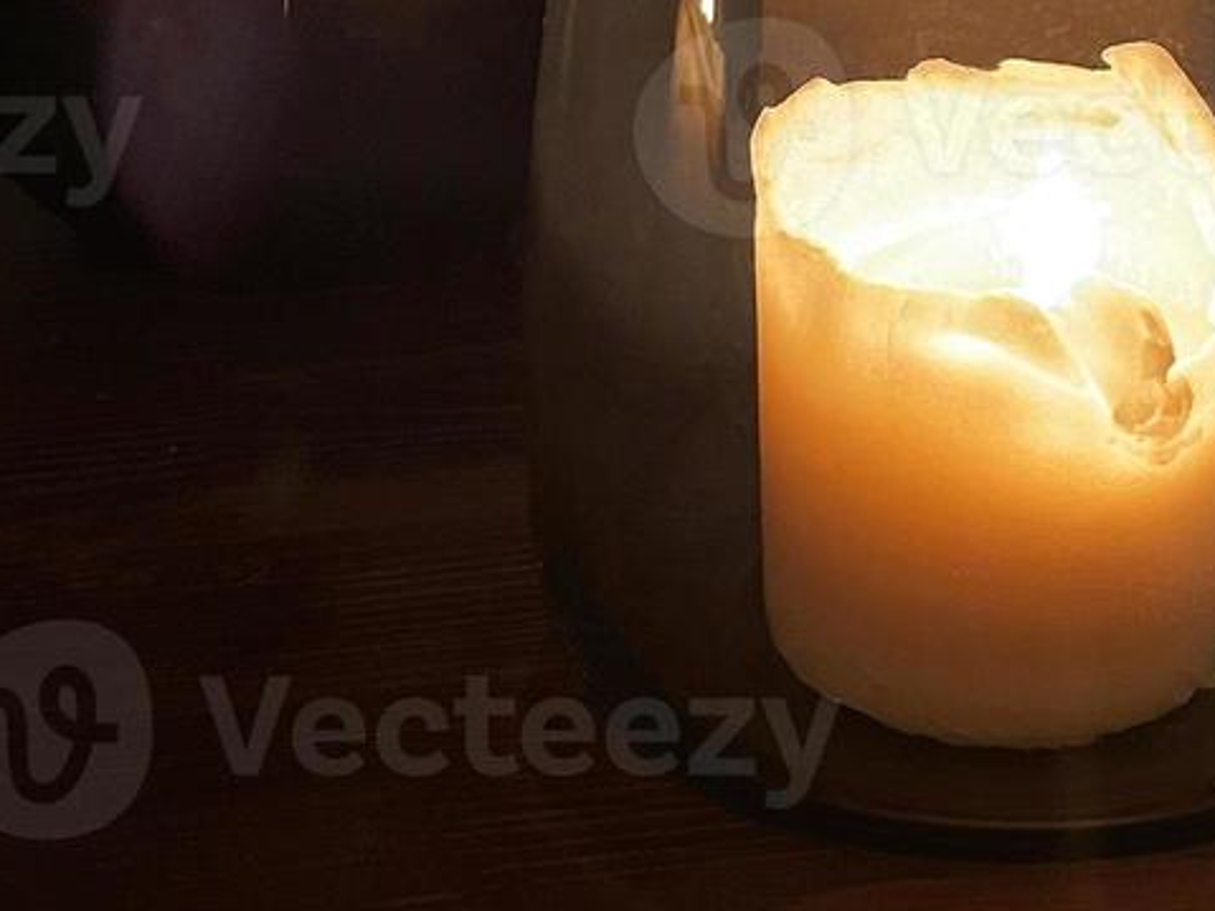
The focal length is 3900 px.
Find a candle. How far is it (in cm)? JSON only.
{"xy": [1008, 394], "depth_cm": 59.1}
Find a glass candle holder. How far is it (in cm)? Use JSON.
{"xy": [1008, 178], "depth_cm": 59.3}
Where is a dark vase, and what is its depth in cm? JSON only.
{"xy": [204, 13], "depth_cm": 76.1}
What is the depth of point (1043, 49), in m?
0.585
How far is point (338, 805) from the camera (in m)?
0.627
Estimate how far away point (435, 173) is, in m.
0.783
